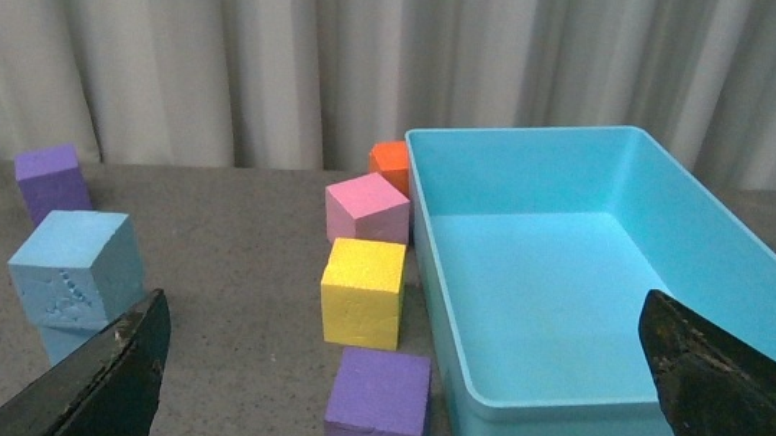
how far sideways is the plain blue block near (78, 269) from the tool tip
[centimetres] 18.2 cm left to line up with the plain blue block near (78, 269).
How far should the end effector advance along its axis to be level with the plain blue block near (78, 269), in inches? Approx. 8.4 in.
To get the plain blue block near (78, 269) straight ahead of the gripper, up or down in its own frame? For pointing at the plain blue block near (78, 269), the required vertical shift in the gripper's frame is down.
